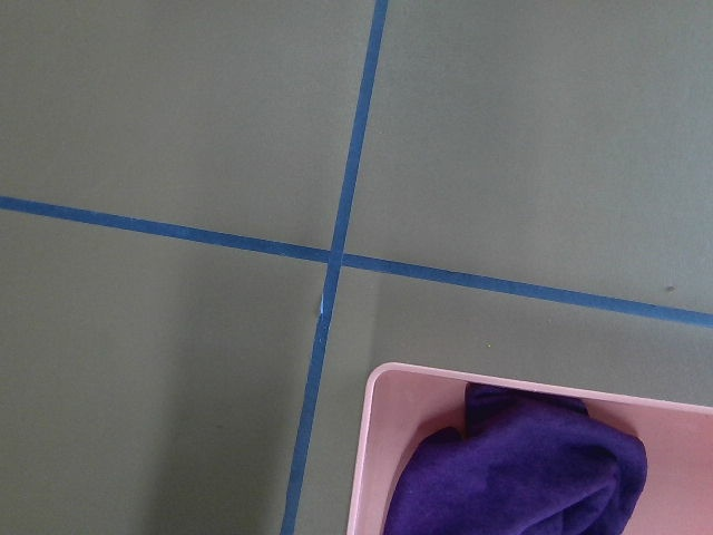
The spot at pixel (674,427) lies at roughly 39 cm from the camera.
The pink bin at (379,446) appears at a camera distance of 39 cm.
The purple cloth at (525,468) sits 37 cm from the camera.
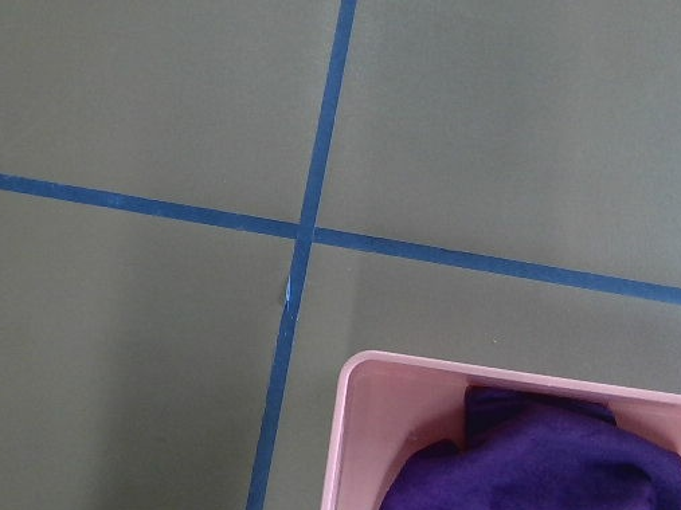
The spot at pixel (564,117) lies at roughly 41 cm from the camera.
The pink bin at (344,495) appears at a camera distance of 37 cm.
The spot at pixel (576,469) sits 36 cm from the camera.
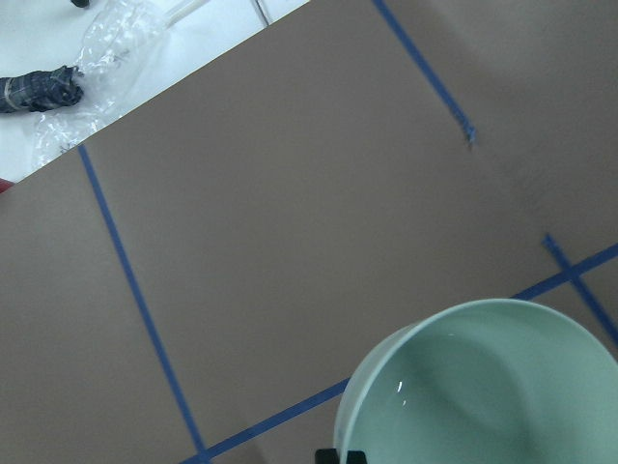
The spot at pixel (319,30) lies at roughly 51 cm from the camera.
The spot at pixel (8,109) appears at a camera distance of 70 cm.
The spot at pixel (603,309) sits 39 cm from the camera.
